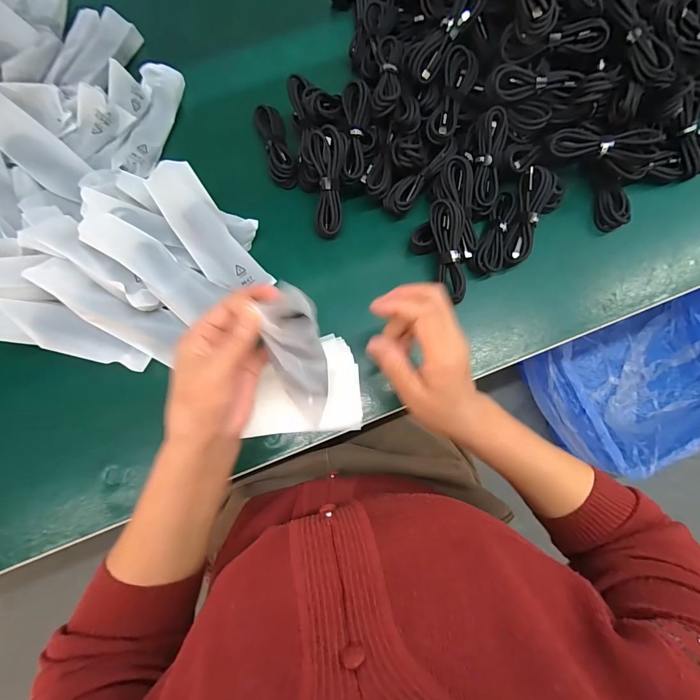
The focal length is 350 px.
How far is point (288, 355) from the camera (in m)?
0.301
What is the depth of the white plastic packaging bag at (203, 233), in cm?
37.6
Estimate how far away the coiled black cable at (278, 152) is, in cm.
44.1
